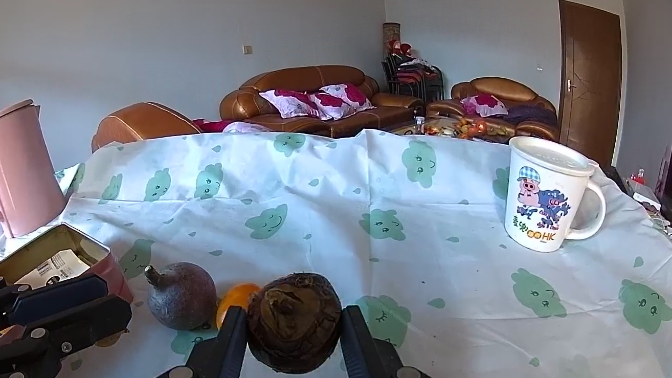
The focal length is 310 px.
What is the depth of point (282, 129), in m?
2.076
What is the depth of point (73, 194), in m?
0.474
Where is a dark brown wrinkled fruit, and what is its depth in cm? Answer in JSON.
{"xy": [294, 328], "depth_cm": 10.9}
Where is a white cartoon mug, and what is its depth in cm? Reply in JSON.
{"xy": [550, 178], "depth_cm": 20.8}
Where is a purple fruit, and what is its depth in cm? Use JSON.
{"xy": [180, 291], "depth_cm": 19.3}
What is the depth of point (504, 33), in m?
2.633
